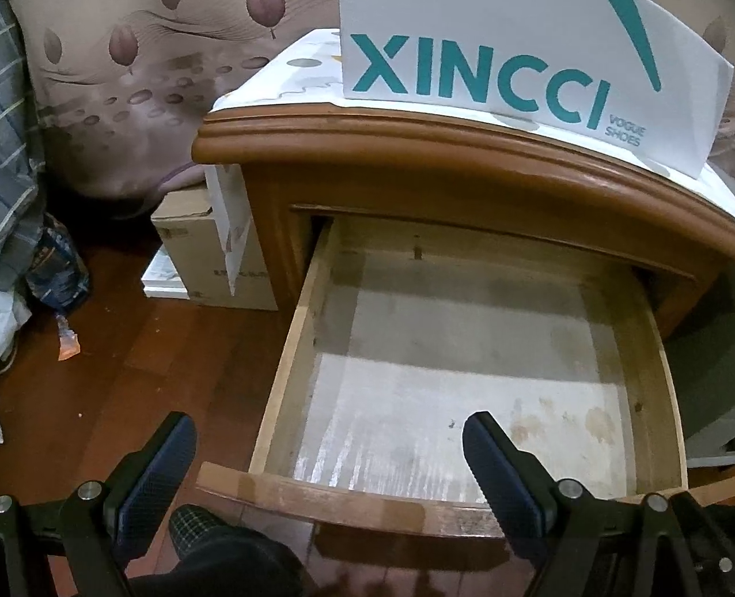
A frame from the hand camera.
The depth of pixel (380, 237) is 40.3 centimetres.
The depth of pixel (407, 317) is 36.4 centimetres.
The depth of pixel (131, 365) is 59.5 centimetres.
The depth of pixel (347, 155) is 18.3 centimetres.
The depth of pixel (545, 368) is 33.0 centimetres.
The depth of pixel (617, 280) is 35.6 centimetres.
